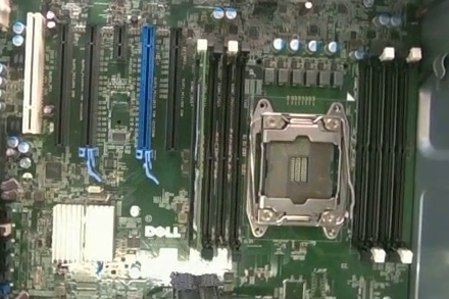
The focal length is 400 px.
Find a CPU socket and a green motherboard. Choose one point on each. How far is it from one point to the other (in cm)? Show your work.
CPU socket: at (300, 186), depth ≈ 30.2 cm
Green motherboard: at (139, 168), depth ≈ 30.1 cm
Gap in the image plane ≈ 12.2 cm
Depth gap = 30.2 - 30.1 = 0.1 cm
Distance = √(gap in the image plane² + depth gap²) = √(12.2² + 0.1²) = 12.2 cm
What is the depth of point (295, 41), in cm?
29.6
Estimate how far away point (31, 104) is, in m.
0.285
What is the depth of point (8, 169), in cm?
29.8
